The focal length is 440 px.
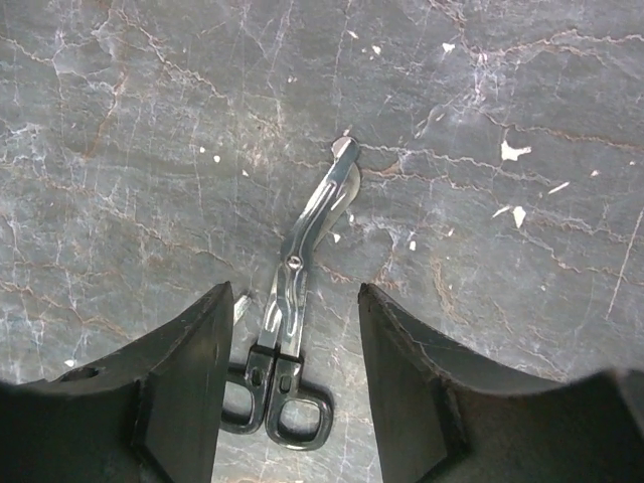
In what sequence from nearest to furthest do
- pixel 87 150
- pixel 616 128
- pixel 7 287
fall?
pixel 616 128 → pixel 87 150 → pixel 7 287

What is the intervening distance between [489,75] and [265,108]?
87 millimetres

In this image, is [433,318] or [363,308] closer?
[363,308]

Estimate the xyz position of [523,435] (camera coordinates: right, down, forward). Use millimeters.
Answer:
(22, 21, 48)

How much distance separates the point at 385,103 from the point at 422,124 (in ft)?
0.054

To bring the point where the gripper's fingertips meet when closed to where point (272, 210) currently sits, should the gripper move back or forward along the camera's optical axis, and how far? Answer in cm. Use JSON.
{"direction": "forward", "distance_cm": 3.6}

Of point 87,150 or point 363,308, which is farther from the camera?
point 87,150

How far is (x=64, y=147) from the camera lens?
0.625 ft

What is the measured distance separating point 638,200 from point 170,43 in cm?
19.3

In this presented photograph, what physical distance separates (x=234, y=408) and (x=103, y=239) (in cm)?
10.2

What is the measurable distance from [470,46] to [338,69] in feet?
0.162

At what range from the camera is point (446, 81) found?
16.7cm

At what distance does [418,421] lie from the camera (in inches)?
2.98

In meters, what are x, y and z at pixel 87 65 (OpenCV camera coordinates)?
(-0.101, -0.076, 0.182)

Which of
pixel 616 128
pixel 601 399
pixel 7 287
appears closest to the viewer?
pixel 601 399

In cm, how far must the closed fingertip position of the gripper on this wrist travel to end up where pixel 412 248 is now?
5.9

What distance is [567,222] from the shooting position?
0.567 ft

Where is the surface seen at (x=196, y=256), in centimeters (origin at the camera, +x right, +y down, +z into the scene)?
(-5.7, 0.7, 19.4)

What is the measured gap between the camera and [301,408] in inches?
8.03

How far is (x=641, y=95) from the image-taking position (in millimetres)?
161

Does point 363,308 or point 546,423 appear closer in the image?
point 546,423

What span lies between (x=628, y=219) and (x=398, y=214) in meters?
0.086

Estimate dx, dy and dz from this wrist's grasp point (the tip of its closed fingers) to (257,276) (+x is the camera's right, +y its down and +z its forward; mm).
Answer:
(-20, -2, 43)

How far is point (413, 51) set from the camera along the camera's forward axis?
0.545 feet

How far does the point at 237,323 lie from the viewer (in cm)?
19.9

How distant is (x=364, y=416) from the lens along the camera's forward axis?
0.201 metres

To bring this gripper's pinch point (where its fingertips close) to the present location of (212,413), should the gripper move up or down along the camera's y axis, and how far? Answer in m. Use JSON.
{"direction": "down", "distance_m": 0.027}
